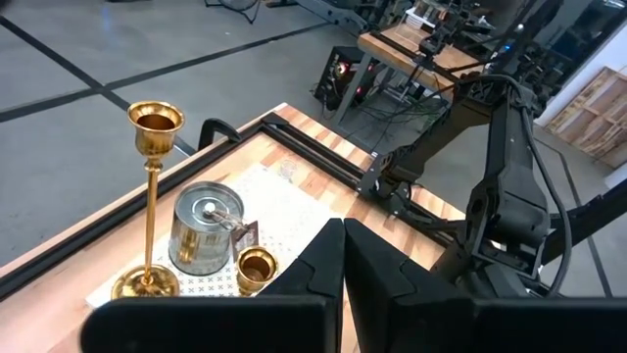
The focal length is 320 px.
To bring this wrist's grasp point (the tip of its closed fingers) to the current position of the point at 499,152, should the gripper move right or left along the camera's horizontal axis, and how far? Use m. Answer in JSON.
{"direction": "right", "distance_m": 0.225}

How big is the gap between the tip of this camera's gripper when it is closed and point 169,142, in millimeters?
155

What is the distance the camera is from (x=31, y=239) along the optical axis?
1277 mm

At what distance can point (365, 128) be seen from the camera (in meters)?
2.732

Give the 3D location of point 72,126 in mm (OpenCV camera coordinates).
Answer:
(-1360, -294, 1759)

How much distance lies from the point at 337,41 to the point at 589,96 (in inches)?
144.07

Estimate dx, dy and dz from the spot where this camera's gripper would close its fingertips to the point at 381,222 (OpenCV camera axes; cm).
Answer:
(15.6, 8.8, 68.9)

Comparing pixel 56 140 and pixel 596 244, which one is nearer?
pixel 56 140

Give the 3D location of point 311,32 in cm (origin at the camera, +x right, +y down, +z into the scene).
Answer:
(-6.1, -201.3, 434.3)

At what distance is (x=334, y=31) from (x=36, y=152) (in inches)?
163.06

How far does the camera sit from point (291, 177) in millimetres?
794

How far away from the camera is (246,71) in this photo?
9.589 feet

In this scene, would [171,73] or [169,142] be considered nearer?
[169,142]

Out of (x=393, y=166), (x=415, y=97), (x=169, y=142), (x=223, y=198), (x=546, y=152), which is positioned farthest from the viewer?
(x=546, y=152)

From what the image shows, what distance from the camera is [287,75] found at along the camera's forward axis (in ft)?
10.297

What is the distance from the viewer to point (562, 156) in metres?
4.369

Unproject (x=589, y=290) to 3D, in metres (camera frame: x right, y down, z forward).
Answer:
(2.152, 0.874, 2.465)

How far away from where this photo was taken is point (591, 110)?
4.505m

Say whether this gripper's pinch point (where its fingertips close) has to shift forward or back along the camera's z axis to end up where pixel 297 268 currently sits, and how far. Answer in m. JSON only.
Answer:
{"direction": "back", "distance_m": 0.039}

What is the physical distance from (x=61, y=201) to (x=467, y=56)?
2752 millimetres

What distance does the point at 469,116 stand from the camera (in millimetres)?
521

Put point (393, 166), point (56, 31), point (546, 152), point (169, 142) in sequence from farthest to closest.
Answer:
point (546, 152)
point (56, 31)
point (393, 166)
point (169, 142)

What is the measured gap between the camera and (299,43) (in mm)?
3891

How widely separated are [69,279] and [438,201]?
2.880 ft

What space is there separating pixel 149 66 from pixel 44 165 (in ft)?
3.972

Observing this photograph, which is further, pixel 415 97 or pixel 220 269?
pixel 415 97

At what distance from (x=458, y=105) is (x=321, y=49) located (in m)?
3.835
